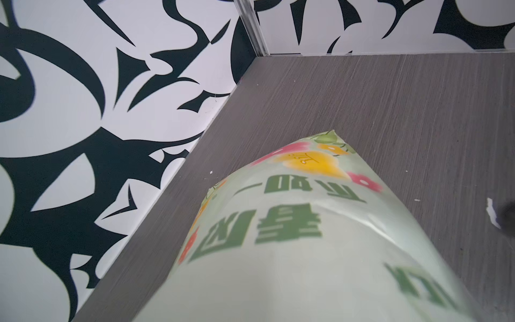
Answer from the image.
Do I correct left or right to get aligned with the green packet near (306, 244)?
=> right
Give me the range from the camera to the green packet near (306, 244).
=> 5.9 cm
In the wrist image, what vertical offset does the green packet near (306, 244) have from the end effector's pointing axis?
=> up: 3.6 cm
